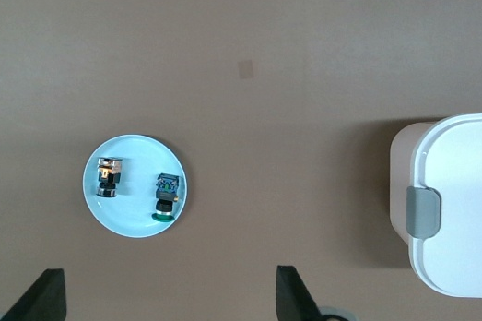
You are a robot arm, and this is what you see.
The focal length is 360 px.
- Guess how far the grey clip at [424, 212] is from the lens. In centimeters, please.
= 44.2
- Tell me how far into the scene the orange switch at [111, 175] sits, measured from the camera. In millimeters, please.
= 603
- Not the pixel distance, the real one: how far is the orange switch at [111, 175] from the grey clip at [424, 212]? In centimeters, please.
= 45.8
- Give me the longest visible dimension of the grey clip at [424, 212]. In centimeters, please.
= 6.7
